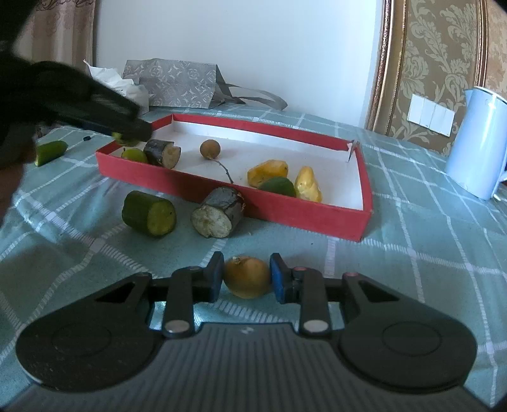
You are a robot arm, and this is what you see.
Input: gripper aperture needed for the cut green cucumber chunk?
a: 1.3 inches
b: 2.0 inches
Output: a
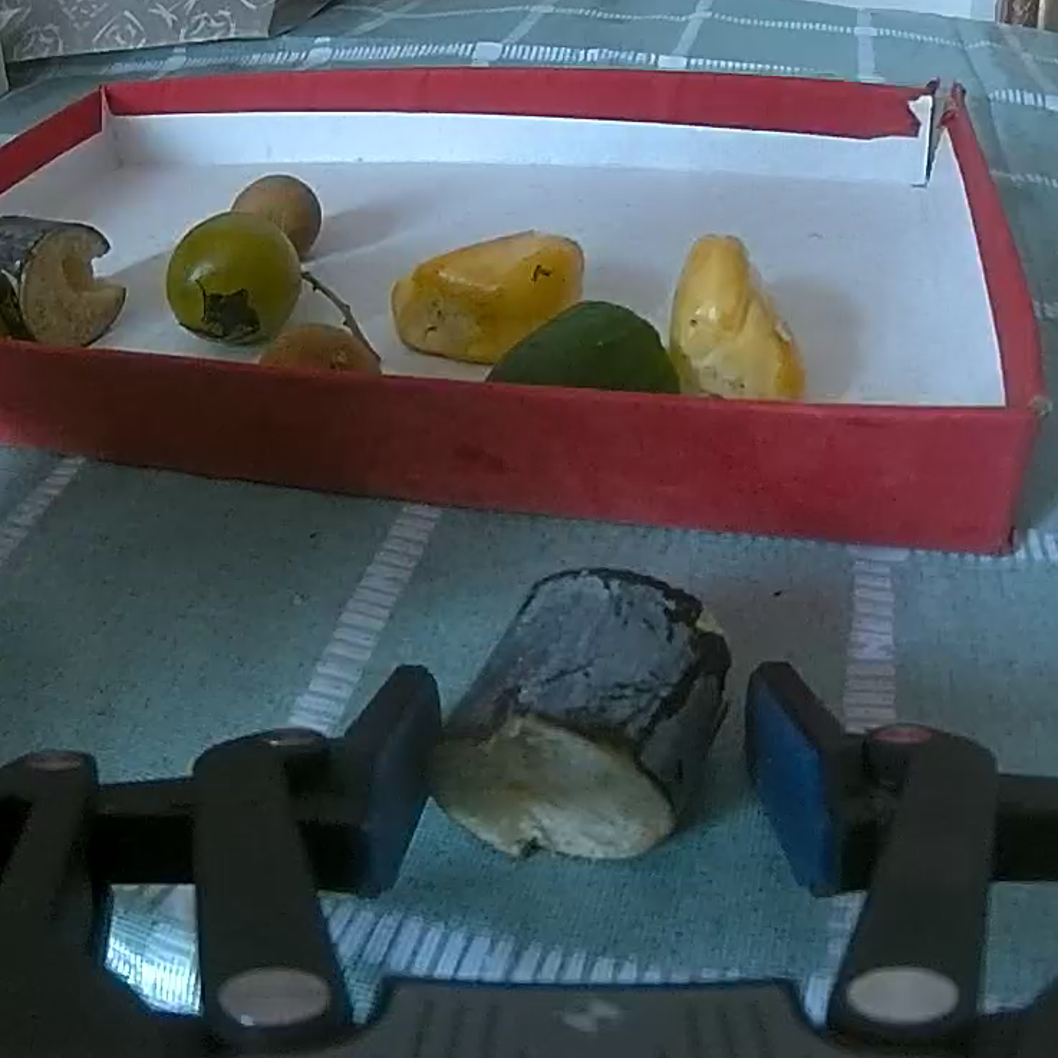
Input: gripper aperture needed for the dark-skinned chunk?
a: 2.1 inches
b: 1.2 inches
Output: b
